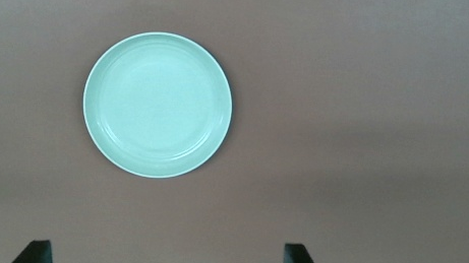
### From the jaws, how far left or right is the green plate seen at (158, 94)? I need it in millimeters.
About 40 millimeters left.

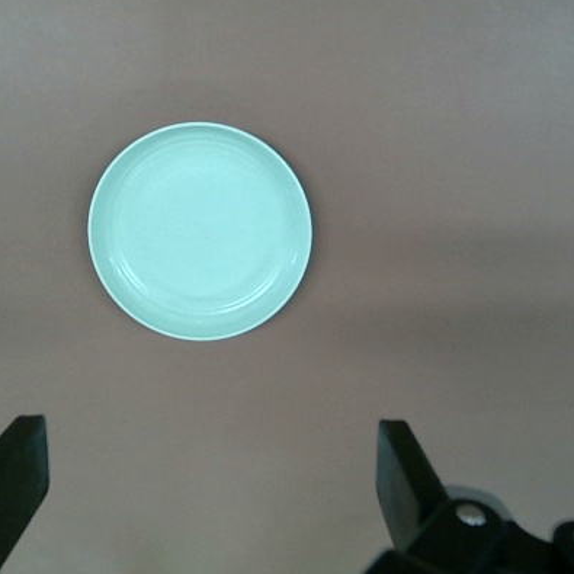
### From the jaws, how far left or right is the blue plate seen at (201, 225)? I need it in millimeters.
About 35 millimeters left.

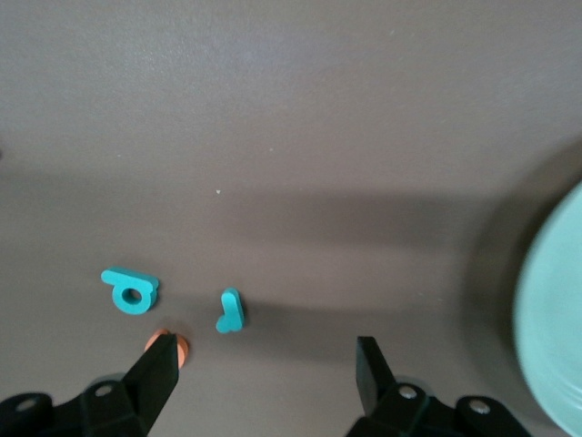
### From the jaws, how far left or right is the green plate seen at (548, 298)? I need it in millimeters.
About 158 millimeters right.

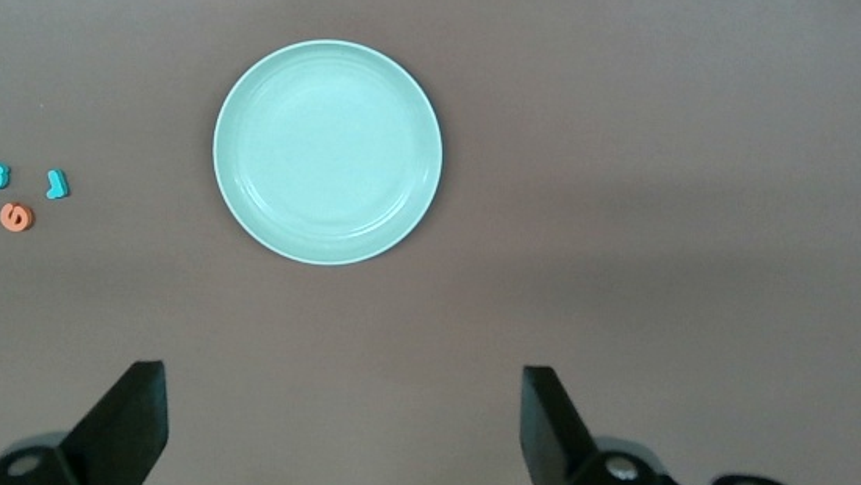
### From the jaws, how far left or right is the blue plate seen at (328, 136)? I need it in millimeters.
About 40 millimeters left.

